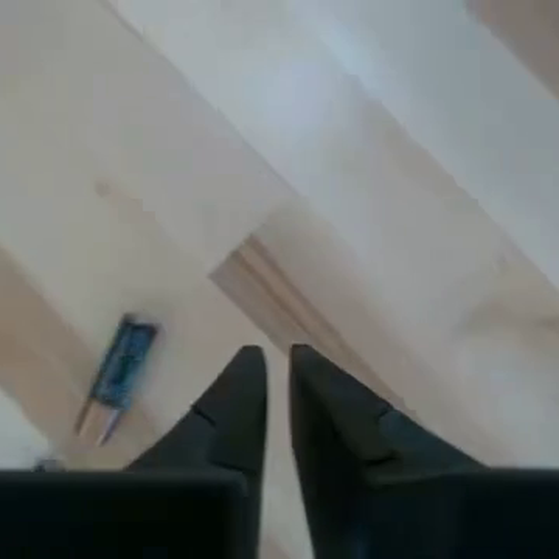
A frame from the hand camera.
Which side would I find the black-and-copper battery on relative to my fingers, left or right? left
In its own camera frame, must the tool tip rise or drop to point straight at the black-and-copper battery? down
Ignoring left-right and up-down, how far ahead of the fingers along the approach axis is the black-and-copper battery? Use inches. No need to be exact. 3
